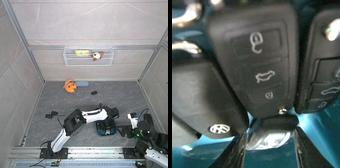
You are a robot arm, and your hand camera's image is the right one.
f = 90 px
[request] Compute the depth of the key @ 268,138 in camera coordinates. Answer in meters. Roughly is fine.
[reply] 0.07 meters
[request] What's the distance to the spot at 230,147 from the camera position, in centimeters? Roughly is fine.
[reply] 7 centimeters
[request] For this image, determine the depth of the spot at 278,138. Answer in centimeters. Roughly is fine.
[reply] 7 centimeters
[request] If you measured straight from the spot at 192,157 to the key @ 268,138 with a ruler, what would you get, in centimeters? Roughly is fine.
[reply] 9 centimeters
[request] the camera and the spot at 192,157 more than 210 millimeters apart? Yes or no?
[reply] No
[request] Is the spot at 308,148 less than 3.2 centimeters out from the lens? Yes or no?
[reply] No
